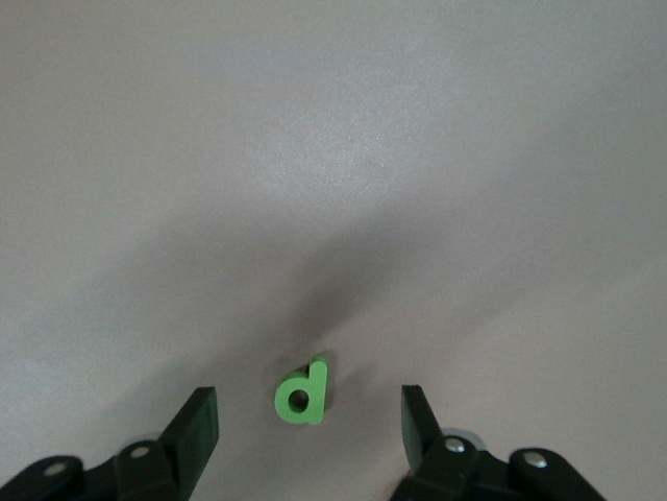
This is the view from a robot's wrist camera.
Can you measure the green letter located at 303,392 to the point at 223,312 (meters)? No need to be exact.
0.06 m
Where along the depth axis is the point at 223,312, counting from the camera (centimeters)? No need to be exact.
20 cm
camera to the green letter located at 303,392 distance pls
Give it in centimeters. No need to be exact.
20 cm
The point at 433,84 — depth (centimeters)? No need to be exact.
19 cm
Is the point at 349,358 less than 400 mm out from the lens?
Yes
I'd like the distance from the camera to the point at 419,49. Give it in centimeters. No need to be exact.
19 cm
